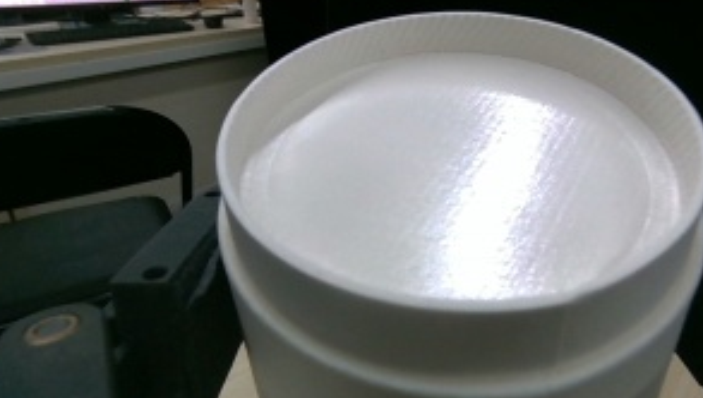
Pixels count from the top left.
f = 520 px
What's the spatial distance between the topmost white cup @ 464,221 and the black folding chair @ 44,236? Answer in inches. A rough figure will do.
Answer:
50 inches.
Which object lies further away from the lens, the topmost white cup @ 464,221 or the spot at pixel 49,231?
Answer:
The spot at pixel 49,231.
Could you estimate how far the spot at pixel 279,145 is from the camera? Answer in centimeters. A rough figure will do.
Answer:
9 centimeters.
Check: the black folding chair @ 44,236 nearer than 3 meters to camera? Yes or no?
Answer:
Yes.
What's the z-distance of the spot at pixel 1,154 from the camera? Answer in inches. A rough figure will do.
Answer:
32 inches.
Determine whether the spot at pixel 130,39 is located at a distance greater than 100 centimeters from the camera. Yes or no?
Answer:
Yes.
